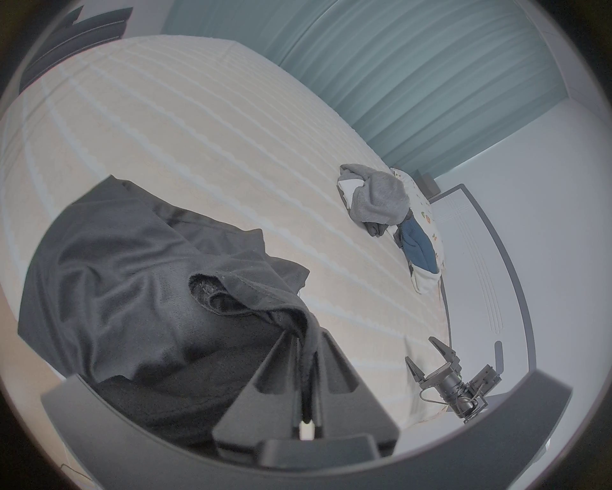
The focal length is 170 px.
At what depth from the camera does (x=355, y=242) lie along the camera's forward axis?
37.0 centimetres

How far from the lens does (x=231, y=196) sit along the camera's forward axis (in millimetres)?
217

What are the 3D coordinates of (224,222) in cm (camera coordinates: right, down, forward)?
(-10.2, -2.9, 19.6)

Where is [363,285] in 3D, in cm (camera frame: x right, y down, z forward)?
(12.2, 8.4, 32.7)

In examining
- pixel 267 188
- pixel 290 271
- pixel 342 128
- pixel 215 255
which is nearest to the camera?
pixel 215 255

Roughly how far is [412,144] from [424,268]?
1300 millimetres

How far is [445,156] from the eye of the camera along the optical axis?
3.688 ft

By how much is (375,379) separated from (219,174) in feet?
1.479

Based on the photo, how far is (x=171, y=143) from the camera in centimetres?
17.9

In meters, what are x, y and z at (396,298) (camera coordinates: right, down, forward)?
(0.247, 0.143, 0.400)

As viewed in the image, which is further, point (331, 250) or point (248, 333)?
point (331, 250)

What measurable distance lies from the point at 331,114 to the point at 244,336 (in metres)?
1.085

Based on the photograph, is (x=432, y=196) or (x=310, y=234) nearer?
(x=310, y=234)

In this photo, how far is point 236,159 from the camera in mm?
245

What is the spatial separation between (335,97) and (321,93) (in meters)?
0.112

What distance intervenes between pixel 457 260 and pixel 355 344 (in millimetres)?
988

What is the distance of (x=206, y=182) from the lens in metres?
0.199

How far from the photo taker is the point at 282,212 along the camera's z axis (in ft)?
0.869

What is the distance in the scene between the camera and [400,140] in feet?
3.860

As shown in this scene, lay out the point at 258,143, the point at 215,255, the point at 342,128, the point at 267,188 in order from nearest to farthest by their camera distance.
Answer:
the point at 215,255 < the point at 267,188 < the point at 258,143 < the point at 342,128

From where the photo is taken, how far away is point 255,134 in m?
0.300

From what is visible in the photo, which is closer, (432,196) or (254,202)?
(254,202)

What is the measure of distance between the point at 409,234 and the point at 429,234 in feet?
1.096
